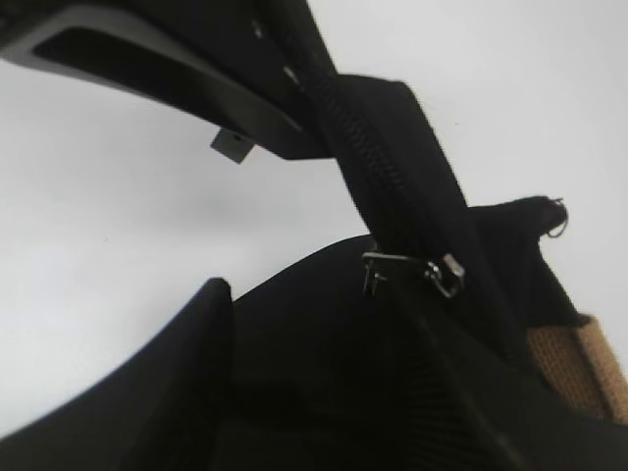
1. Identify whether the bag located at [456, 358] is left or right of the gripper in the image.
Right
